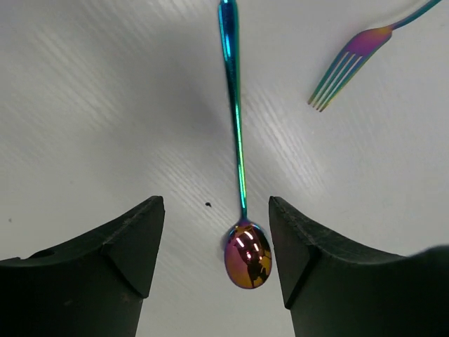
In 3D, how far are the fingertips from the spoon located at [247, 246] (centimetres)? Digits only.

8.3

Left or right: which way must the jaws travel to line up with the fork located at [367, 42]?

right

Would moving the gripper 10 centimetres in its pointing direction leave it still before the fork located at [367, 42]?

nope

